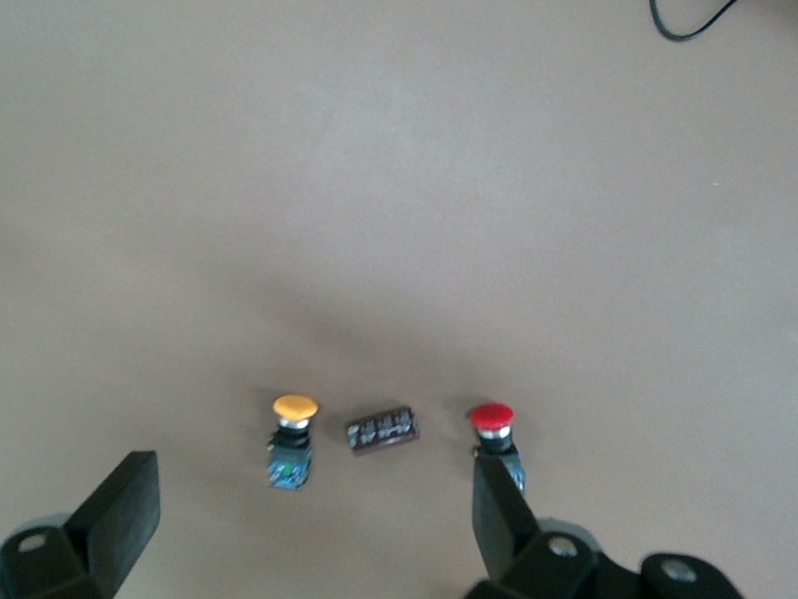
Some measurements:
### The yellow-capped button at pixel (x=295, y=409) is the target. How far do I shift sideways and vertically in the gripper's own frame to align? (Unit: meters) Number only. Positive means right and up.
(-0.04, -0.10)

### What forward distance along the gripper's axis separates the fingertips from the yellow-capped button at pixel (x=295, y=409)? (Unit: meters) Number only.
0.31

